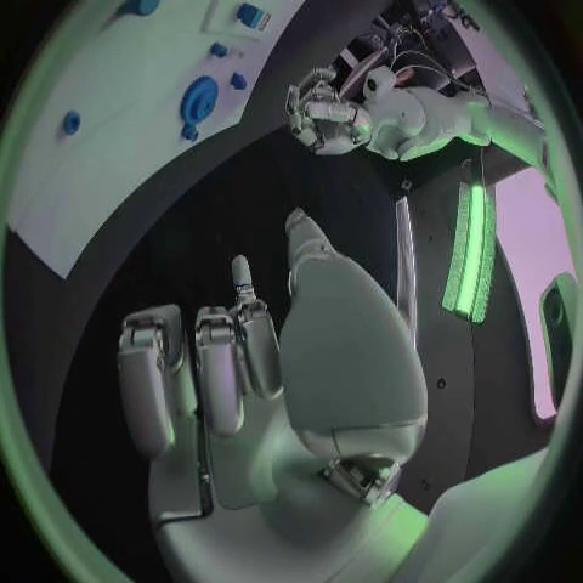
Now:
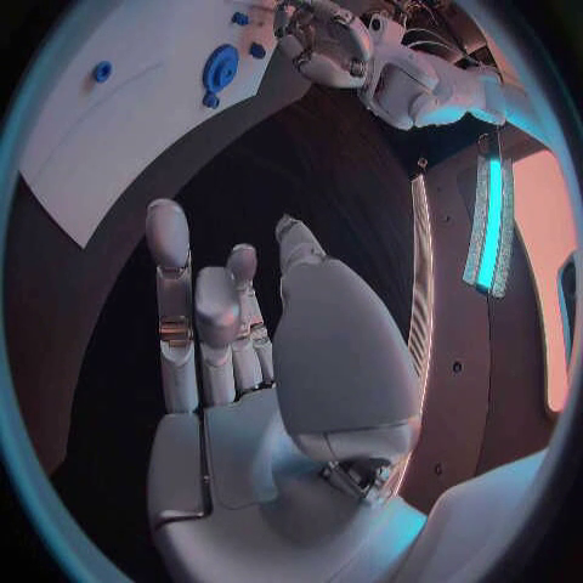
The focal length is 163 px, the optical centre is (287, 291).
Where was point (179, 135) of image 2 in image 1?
[155, 169]
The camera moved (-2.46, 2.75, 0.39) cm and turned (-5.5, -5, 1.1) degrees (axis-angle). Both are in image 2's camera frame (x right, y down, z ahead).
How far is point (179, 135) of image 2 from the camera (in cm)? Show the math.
Match in image 1: (155, 169)
Lens distortion: too large to triangulate
Depth by eye: about 16.7 cm
